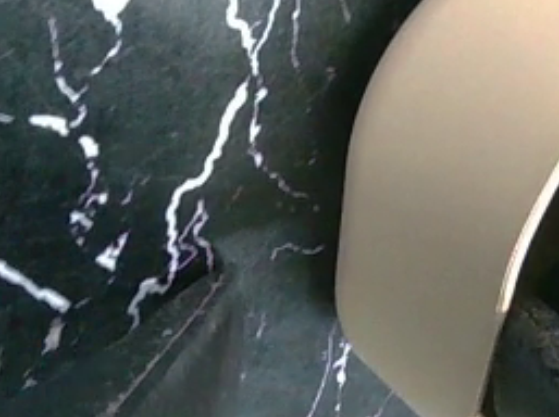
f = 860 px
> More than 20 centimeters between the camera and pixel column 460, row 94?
No
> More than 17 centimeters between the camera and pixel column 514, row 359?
No
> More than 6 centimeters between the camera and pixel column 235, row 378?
Yes
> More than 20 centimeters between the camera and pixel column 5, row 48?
No
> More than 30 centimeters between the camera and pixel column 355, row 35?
No
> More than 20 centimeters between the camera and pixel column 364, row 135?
No
